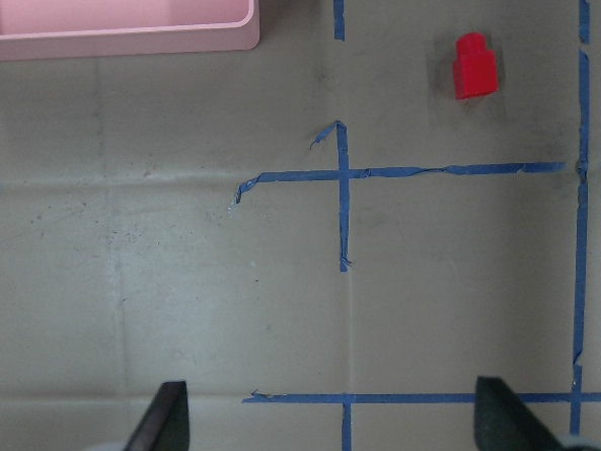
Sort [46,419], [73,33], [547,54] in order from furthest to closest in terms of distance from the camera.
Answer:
1. [46,419]
2. [547,54]
3. [73,33]

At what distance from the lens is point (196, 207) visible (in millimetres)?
497

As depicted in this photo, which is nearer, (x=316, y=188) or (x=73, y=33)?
(x=73, y=33)

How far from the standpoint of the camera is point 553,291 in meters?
0.487

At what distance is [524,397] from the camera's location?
0.500 meters

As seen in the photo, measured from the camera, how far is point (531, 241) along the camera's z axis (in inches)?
18.99

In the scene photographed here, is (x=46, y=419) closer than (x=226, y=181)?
No

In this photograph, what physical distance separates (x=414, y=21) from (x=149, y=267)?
37.2 cm

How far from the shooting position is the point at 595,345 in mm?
490

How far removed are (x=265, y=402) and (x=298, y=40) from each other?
0.384 meters

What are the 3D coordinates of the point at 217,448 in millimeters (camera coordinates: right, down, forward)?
(-92, 247, 524)

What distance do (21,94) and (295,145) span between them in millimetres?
296

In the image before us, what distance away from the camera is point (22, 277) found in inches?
20.27

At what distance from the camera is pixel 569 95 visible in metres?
0.466

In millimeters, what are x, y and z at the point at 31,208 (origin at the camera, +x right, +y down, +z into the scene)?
(-291, -19, 506)

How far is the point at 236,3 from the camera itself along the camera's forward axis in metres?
0.470

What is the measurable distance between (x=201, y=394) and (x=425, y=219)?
1.007ft

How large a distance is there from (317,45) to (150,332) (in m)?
0.352

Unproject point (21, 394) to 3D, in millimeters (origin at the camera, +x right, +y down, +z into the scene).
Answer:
(-316, 192, 529)

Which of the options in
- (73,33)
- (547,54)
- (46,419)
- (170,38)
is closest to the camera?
(73,33)

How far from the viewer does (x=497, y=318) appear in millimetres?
493

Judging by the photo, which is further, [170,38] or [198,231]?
[198,231]

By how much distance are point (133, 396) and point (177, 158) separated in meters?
0.268
